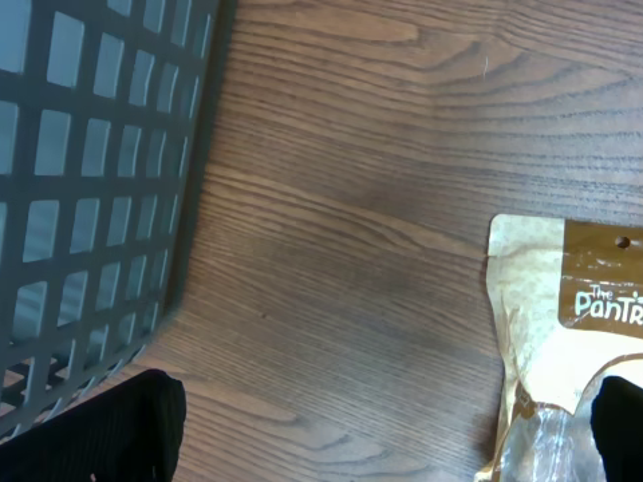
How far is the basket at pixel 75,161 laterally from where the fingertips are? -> 5.1 inches left
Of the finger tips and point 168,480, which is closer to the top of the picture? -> The finger tips
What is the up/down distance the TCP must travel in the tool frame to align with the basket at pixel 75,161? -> 0.9 inches up
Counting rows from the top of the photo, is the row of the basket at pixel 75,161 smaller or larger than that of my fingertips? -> Smaller
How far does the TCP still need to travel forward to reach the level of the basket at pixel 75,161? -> Roughly 4.3 inches
